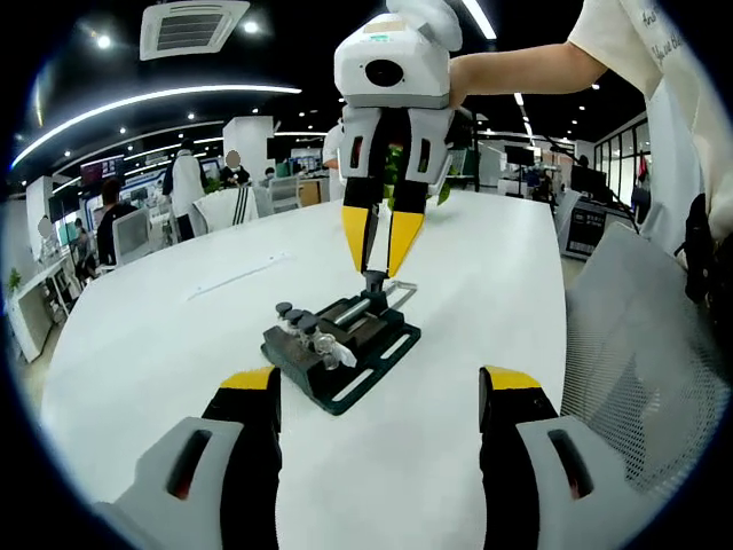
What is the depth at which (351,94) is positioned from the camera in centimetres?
13.6

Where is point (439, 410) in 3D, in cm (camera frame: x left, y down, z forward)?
(-5.7, 12.7, 18.4)

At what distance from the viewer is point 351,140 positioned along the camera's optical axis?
167 millimetres

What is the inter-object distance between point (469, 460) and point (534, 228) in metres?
0.886

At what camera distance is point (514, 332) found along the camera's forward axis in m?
0.272

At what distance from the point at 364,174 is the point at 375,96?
0.058 meters

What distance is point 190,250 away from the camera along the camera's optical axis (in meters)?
0.677

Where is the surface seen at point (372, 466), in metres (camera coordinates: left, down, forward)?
(0.002, 0.148, 0.136)

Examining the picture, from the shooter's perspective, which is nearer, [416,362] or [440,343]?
[416,362]

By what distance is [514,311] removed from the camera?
0.318 m

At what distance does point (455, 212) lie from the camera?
100.2 cm

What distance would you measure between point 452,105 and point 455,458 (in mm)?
278

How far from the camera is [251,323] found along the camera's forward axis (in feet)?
1.022

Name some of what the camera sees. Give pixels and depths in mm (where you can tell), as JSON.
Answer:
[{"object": "grey mesh chair", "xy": [641, 332]}, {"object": "vise", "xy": [345, 345], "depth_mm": 219}]

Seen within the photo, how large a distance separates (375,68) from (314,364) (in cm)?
21.9

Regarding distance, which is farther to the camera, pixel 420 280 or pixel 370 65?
pixel 420 280

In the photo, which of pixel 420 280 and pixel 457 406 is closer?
pixel 457 406

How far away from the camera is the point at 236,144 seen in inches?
140.68
